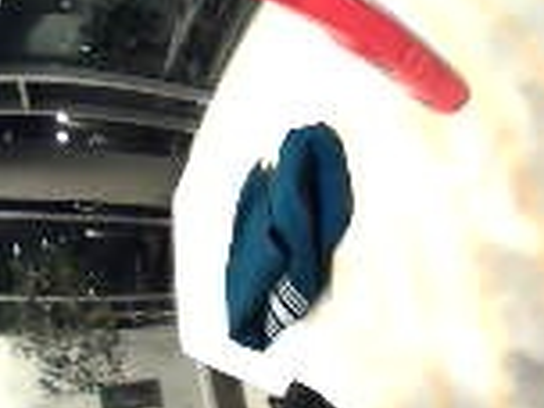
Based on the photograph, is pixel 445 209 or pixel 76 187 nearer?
pixel 445 209

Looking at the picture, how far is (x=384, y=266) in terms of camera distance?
29.7 cm

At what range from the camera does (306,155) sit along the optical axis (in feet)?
1.21

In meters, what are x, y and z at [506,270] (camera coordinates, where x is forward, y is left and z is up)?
(0.175, -0.199, -0.052)

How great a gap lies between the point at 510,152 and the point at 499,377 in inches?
8.04

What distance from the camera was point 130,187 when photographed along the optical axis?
9.113ft

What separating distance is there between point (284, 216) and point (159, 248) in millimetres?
3705

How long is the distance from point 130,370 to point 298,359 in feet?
10.78

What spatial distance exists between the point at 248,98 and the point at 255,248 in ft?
1.72

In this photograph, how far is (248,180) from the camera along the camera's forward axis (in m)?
0.55

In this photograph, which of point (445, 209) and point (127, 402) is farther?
point (127, 402)

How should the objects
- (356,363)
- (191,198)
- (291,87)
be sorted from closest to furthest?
(356,363) < (291,87) < (191,198)

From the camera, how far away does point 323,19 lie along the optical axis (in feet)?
0.52

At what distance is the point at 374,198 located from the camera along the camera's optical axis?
0.33 meters

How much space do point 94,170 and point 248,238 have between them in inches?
113.80

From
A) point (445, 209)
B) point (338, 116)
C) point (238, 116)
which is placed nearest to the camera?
point (445, 209)

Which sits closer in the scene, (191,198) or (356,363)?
(356,363)

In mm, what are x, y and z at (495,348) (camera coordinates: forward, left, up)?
(167, -195, -124)

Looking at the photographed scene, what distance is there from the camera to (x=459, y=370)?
0.629 ft

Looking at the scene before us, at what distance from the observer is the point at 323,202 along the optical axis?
373mm

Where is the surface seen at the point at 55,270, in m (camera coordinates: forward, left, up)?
(2.048, 1.983, -0.533)

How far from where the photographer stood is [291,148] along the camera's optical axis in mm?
377

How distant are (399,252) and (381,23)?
229 mm
